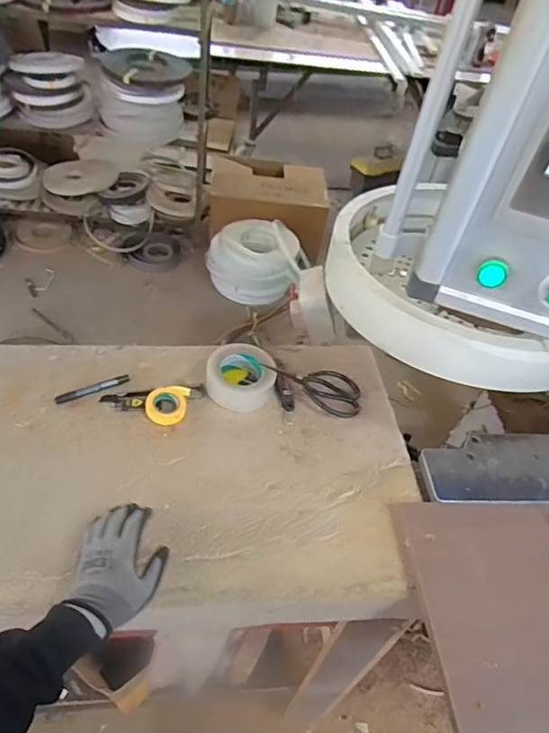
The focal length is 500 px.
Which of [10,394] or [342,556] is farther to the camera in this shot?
[10,394]

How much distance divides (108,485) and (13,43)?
2419 mm

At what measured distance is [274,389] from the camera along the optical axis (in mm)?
911

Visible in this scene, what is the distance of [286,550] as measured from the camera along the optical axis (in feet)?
2.255

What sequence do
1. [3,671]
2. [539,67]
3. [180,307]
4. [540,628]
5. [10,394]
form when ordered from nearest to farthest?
[3,671] < [539,67] < [540,628] < [10,394] < [180,307]

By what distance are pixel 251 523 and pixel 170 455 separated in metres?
0.175

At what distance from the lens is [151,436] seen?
808 mm

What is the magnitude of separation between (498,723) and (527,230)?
1.819ft

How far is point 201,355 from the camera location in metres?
0.941

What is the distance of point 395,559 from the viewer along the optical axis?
27.36 inches

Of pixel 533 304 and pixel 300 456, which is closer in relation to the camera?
pixel 533 304

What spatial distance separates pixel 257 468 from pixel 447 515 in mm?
298

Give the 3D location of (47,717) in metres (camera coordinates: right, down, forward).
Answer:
(-0.623, 0.960, 1.200)

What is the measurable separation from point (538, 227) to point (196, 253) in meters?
2.436

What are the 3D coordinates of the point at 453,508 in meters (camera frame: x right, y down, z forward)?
(0.272, 0.222, 0.753)

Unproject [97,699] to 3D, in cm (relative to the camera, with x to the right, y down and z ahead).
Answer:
(-40.6, 76.4, 101.8)

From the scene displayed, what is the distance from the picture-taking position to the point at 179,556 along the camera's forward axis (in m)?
0.663

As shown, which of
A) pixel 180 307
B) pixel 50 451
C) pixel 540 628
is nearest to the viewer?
pixel 540 628

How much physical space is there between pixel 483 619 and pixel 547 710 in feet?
0.401

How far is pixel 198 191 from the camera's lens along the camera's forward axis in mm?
2791

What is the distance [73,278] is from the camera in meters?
2.620

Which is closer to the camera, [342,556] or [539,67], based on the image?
[539,67]

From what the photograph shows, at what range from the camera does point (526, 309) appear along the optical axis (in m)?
0.584
